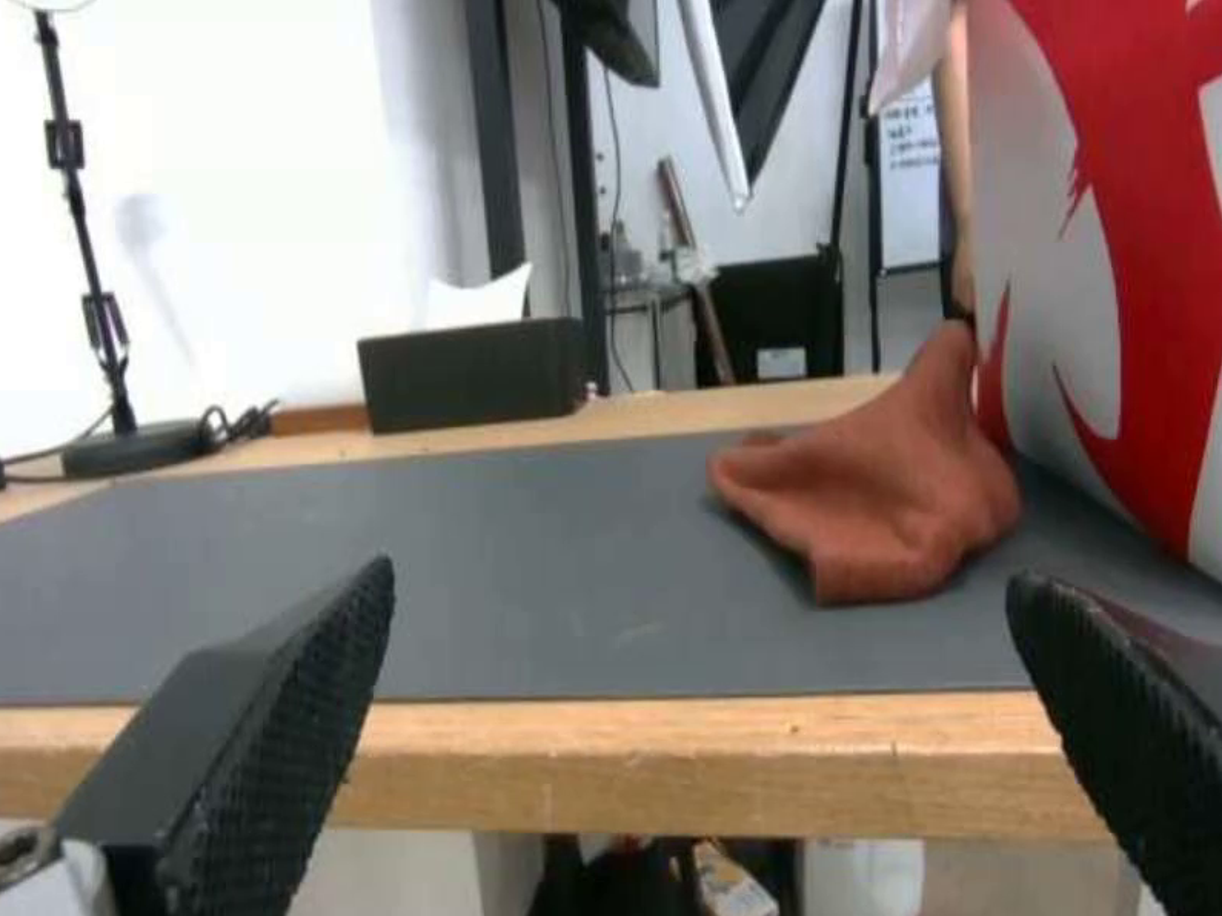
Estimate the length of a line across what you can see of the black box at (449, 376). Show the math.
Real size ≈ 24.2 cm
Edges: (363, 385), (585, 364)
Size in pixels = √((585 − 363)² + (385 − 364)²) = 223 px
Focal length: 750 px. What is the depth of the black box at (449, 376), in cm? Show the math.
Distance = focal length × real size ÷ size in pixels = 750 × 24.2 ÷ 223 = 81.4 cm
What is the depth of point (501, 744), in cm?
22.6
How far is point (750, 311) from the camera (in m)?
2.757
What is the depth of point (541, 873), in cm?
130.5
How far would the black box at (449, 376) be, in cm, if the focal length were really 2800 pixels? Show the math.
Distance = focal length × real size ÷ size in pixels = 2800 × 24.2 ÷ 223 = 303.9 cm
